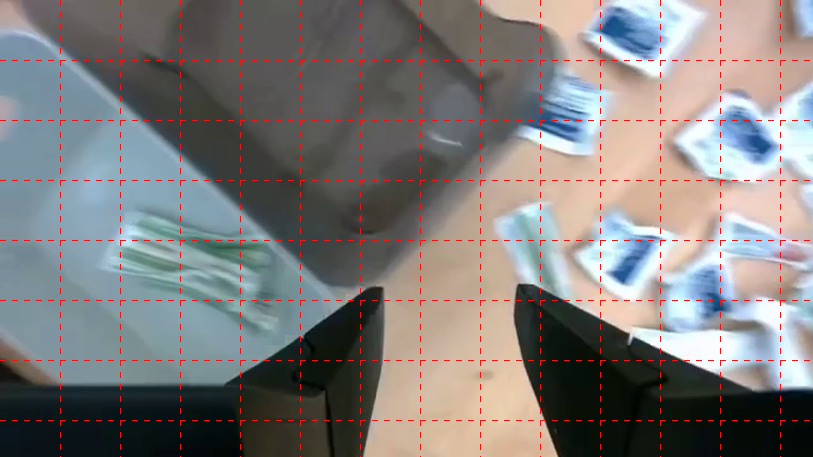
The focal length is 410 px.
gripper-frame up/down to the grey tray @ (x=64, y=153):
Up: 1.5 centimetres.
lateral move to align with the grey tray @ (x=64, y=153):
Left: 21.2 centimetres.
